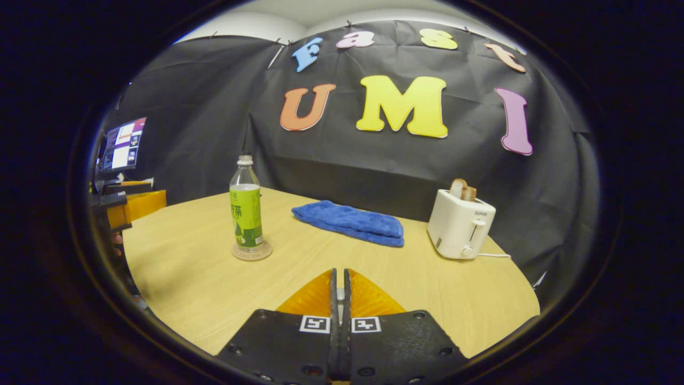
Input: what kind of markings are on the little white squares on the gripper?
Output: they have black and white blocky tag patterns, like fiducial markers.
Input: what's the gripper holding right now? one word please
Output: nothing
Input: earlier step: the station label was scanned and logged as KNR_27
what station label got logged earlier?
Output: it was KNR_27
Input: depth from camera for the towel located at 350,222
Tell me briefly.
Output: About 50.5 centimeters.
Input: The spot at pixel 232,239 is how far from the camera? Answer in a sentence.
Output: The depth is 34.5 centimeters.
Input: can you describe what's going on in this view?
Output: a gripper is reaching over a light wooden table with a few everyday items on it, including a drink bottle, a blue cloth and a white appliance. behind the table is a black curtain-like backdrop with big colorful letters on it, and a lit screen is off to the left.
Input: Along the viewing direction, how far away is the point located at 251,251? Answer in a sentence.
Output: Its depth is about 30.8 centimeters.
